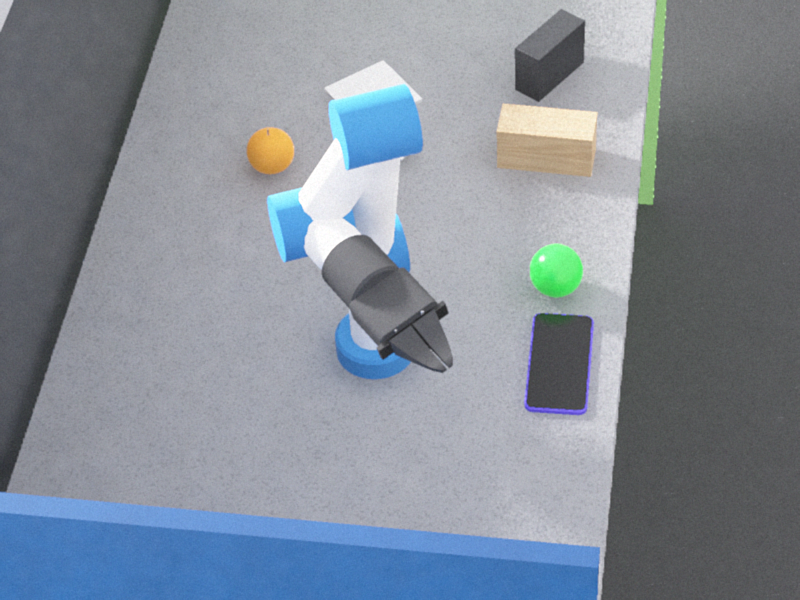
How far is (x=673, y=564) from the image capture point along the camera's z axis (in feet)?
10.49

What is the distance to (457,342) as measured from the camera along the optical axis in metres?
2.56

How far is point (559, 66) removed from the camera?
2.85m

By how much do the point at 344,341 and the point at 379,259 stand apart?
36.0 cm

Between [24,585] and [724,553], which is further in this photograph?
[724,553]

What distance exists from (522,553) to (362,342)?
88.7cm

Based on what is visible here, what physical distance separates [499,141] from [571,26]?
8.76 inches

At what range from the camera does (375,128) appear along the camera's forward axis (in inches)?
84.08

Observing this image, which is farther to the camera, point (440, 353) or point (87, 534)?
point (440, 353)

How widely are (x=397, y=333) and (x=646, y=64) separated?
902mm

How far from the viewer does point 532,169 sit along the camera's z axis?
108.46 inches

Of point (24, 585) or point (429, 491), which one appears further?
point (429, 491)

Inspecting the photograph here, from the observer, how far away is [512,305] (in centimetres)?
259.7

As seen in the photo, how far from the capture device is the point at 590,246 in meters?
2.66

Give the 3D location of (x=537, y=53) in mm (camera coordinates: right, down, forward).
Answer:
(186, -334, 2799)

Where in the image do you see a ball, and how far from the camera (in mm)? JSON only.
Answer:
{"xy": [556, 270], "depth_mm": 2555}

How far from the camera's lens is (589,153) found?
2714 millimetres

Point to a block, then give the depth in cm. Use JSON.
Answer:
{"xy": [546, 140], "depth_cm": 271.1}

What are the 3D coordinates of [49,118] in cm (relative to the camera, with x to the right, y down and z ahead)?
(-43.5, -22.5, 256.1)
